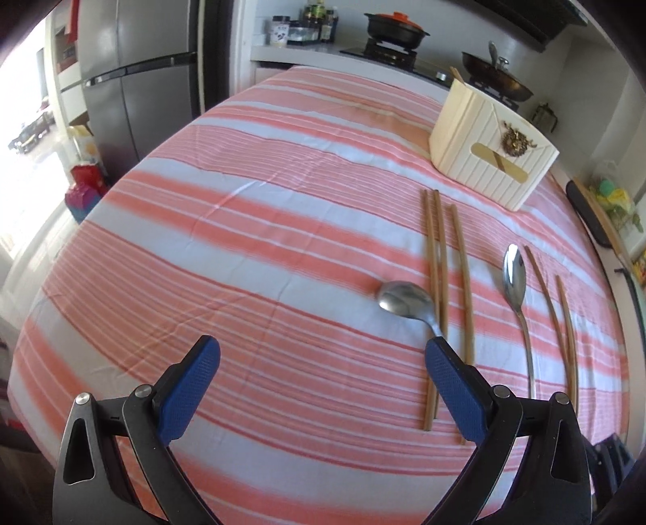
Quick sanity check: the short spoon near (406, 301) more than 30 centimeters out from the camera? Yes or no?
No
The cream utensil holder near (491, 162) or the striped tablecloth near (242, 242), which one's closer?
The striped tablecloth is closest.
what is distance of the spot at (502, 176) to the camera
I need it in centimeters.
Roughly 24.9 centimeters from the viewpoint.
